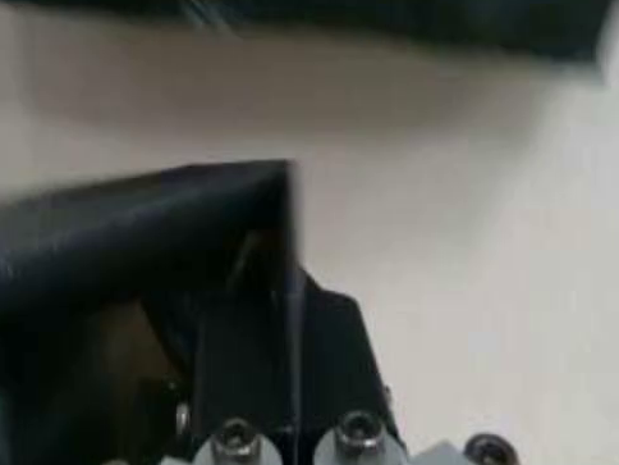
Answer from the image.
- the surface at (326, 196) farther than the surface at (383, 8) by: 9.1 centimetres
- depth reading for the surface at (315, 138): 33.6 centimetres
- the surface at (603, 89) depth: 31.3 centimetres
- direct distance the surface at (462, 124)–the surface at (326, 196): 7.6 centimetres
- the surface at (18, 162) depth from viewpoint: 35.8 centimetres
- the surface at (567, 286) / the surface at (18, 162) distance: 31.9 centimetres
